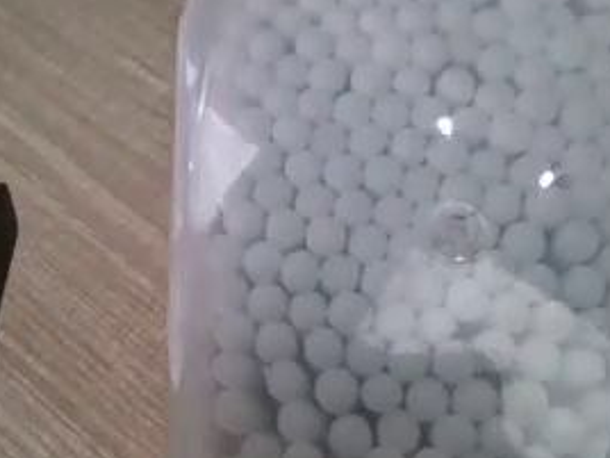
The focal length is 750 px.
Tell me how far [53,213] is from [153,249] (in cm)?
2.7

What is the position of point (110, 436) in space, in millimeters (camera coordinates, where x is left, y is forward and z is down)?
(44, 162, 46)

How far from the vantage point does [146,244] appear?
175 mm

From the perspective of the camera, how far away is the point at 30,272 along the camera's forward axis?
0.569 feet

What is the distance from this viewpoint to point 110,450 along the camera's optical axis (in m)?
0.16

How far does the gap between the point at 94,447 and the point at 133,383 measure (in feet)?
0.05

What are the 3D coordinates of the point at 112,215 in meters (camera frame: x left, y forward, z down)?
(0.047, 0.177, -0.003)

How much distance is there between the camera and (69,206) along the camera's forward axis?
0.18 metres

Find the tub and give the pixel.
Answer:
[481,267]

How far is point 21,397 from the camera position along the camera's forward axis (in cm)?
16.5

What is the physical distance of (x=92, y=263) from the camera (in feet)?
0.57

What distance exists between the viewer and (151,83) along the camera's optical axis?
0.19m

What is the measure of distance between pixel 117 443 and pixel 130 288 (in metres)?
0.04

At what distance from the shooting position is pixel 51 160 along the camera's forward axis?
18.2cm
